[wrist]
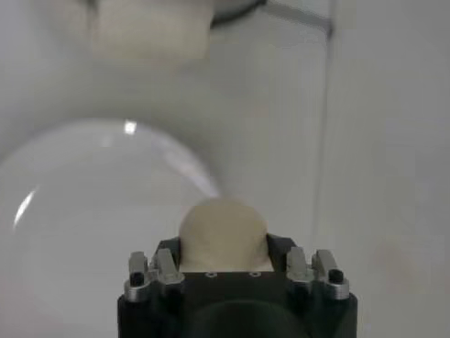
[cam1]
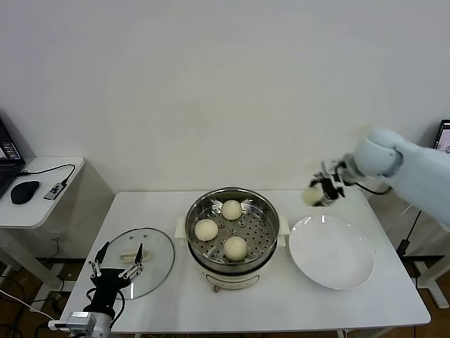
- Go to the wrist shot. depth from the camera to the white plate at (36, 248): 34.3 centimetres.
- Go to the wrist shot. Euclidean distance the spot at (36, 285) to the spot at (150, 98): 26.9 centimetres.
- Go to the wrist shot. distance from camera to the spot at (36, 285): 34.3 centimetres.
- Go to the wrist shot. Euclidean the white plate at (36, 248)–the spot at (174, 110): 24.4 centimetres.
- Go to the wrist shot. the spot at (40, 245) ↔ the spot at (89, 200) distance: 7.5 centimetres.
